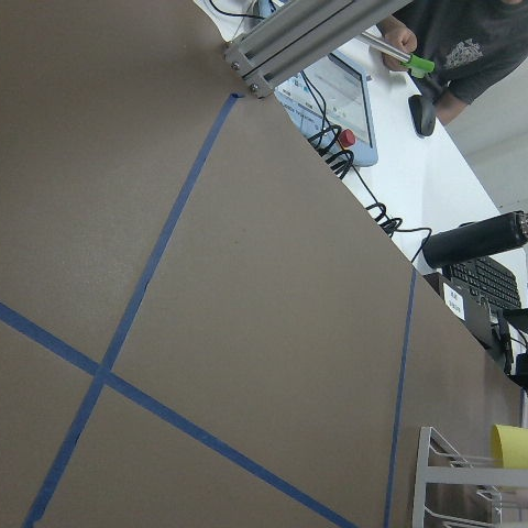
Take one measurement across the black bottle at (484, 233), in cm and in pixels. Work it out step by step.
Actual size ≈ 6.6 cm
Opposite edges: (481, 221), (490, 254)
Apparent size = √((490 - 481)² + (254 - 221)²) = 34 px
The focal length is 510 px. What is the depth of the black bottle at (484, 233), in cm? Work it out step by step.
Depth = focal length · actual size / apparent size = 510 · 6.6 / 34 = 99.0 cm
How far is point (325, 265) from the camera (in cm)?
61.1
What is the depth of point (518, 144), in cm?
232.8
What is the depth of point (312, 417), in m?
0.527
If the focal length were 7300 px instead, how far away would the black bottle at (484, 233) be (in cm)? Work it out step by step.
Depth = focal length · actual size / apparent size = 7300 · 6.6 / 34 = 1417.1 cm
